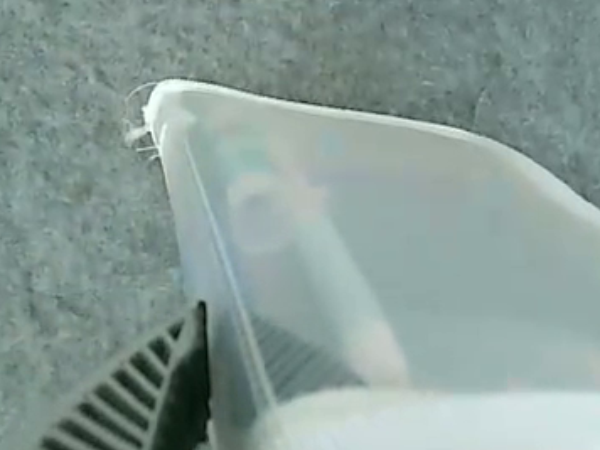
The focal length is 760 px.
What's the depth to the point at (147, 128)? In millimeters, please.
roughly 266 mm
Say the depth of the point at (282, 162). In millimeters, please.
roughly 264 mm
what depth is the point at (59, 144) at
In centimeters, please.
roughly 25.6 cm
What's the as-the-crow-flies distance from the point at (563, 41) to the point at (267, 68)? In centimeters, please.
roughly 13.3 cm
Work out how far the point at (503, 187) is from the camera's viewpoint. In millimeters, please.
roughly 303 mm
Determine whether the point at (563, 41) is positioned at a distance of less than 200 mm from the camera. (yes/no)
no
